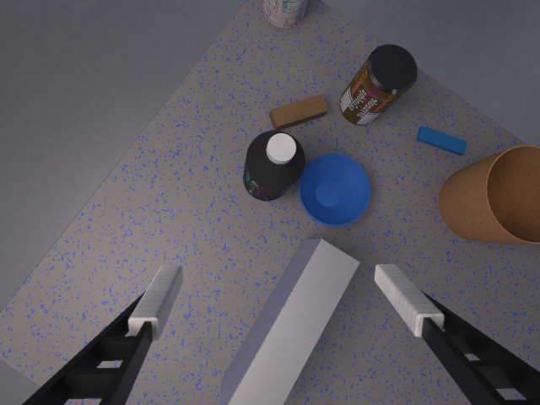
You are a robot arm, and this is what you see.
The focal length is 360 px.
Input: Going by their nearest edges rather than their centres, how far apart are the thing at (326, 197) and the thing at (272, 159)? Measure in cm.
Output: 0.8
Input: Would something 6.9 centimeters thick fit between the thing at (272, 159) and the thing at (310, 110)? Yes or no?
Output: No.
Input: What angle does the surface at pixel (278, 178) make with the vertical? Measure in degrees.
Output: 34
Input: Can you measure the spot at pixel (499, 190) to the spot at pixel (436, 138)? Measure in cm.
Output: 13.0
